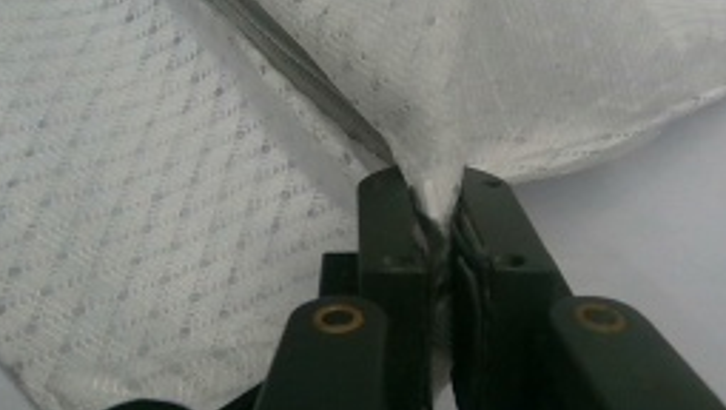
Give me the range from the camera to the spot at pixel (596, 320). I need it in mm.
The depth is 68 millimeters.
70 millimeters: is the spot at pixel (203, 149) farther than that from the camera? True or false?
True
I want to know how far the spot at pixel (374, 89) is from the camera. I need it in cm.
Maybe 11.6 centimeters.
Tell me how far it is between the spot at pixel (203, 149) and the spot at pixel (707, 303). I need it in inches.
Somewhere around 4.7 inches.
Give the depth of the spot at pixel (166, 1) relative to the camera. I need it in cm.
Roughly 16.0 centimeters.
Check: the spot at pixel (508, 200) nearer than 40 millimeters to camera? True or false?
False
